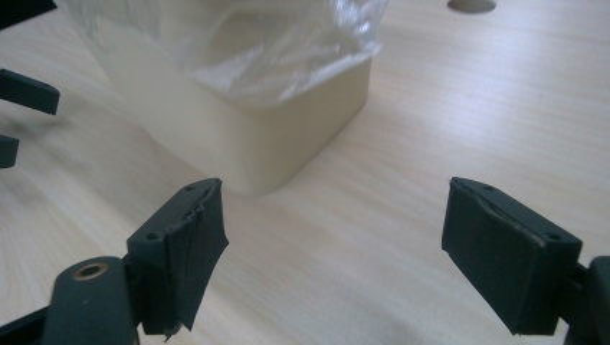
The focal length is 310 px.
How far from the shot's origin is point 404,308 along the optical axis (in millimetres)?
149

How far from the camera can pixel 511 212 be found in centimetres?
7.3

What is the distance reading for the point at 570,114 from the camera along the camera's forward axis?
221 mm

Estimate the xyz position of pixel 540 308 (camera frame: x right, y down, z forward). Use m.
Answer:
(0.051, 0.029, 0.067)

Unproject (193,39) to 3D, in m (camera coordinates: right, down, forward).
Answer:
(-0.044, -0.053, 0.123)

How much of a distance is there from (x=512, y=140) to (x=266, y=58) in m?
0.18

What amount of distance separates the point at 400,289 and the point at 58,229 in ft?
0.70

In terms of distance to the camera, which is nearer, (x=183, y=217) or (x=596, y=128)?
(x=183, y=217)

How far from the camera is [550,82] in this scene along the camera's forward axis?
24.6 centimetres

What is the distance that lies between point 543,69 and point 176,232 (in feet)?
1.02

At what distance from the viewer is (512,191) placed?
18.4 centimetres

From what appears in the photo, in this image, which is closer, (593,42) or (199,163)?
(199,163)

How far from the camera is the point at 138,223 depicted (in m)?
0.20

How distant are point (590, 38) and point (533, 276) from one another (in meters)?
0.33

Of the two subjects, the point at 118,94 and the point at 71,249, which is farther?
the point at 118,94

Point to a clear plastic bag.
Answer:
[274, 49]

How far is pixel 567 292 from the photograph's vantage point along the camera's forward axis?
6.4cm

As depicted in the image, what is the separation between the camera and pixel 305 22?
0.440 ft
